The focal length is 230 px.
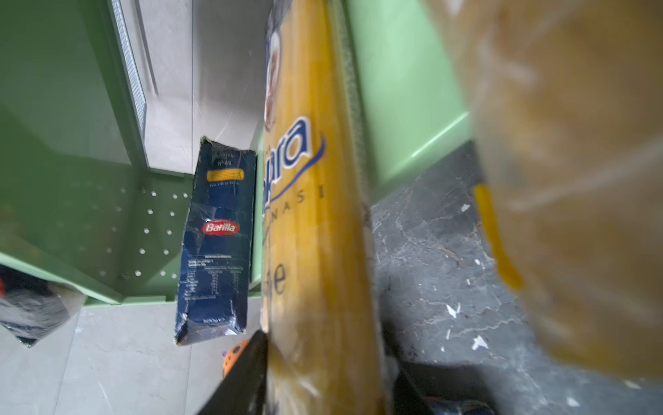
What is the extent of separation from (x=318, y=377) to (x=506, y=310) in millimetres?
152

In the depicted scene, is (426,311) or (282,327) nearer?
(282,327)

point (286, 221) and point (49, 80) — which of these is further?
point (49, 80)

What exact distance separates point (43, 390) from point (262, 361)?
0.773 meters

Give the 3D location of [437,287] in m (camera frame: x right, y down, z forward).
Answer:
(0.101, 0.063, 0.194)

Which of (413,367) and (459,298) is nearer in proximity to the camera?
(459,298)

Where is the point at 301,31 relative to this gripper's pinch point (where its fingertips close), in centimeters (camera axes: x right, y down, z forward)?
(-0.5, -12.0, 0.4)

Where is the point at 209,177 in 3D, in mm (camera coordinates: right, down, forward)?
(-120, -31, 260)

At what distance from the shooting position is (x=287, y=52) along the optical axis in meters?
0.103

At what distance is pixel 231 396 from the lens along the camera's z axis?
0.201 ft

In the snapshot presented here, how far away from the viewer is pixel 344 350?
0.062m

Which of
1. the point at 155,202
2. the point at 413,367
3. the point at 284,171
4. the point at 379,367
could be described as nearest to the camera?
the point at 379,367

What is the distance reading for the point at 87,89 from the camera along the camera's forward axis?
20.8cm

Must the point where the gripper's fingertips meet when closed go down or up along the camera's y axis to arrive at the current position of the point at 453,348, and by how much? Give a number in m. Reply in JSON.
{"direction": "down", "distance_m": 0.050}

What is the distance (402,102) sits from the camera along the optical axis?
74mm

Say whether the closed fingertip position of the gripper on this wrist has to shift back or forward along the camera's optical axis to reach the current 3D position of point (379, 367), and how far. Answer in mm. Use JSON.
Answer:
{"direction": "back", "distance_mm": 30}

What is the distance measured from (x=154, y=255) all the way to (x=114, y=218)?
0.071 m

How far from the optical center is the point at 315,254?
7.0 cm

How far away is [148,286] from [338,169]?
376mm

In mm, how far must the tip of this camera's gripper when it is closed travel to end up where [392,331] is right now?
169

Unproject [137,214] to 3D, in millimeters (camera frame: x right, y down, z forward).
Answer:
(-277, 9, 358)

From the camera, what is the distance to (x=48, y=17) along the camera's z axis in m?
0.153

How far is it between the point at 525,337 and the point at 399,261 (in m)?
0.105

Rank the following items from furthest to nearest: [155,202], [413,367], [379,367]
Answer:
[155,202]
[413,367]
[379,367]

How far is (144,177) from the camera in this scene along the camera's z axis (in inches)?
14.75

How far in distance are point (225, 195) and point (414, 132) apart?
0.225 meters

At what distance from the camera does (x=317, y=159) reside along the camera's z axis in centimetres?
7.8
